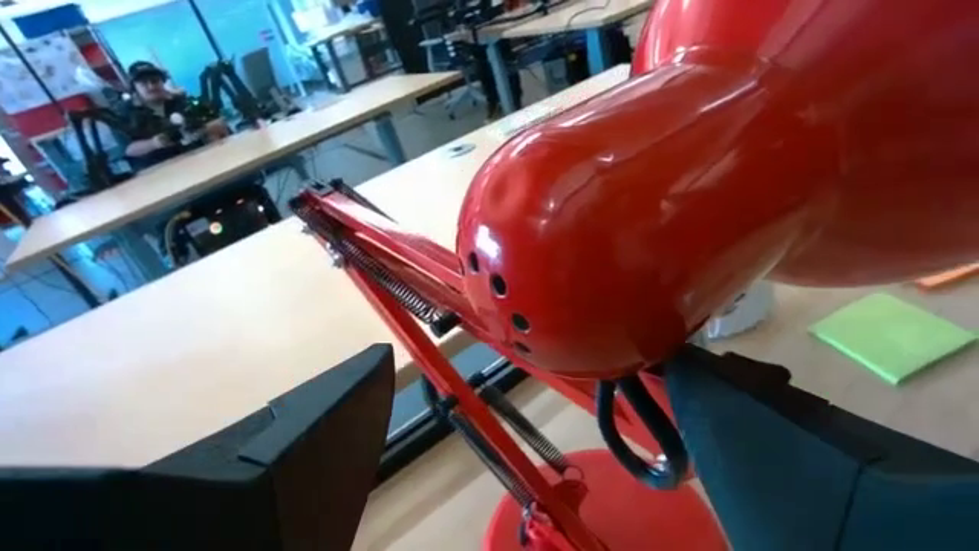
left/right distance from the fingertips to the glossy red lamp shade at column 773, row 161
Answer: Right: 41 millimetres.
